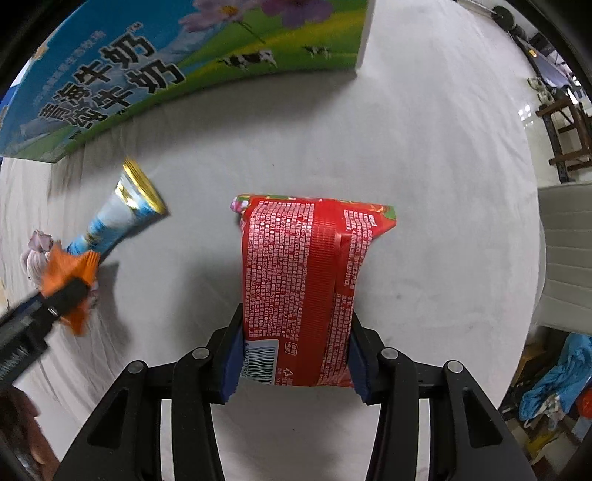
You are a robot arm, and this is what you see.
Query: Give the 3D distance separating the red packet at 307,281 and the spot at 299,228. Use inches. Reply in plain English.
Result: My estimate is 0.9 inches.
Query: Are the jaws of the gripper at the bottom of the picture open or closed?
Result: The gripper's jaws are open, with a wide gap between them.
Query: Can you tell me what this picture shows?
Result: A black gripper is positioned at a red printed packet on a white-covered table, with a colorful box with Chinese writing and cows on it, a small blue and gold wrapped item, and part of another gripper holding something orange nearby.
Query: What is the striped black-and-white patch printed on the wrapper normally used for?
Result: It is a barcode, which is normally scanned to identify a product, for example at a checkout.
